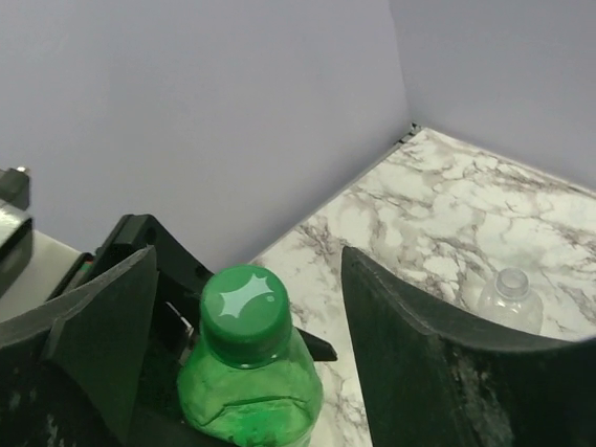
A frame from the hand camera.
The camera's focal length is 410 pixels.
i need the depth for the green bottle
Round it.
About 6 in
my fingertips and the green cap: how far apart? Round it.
About 1 in
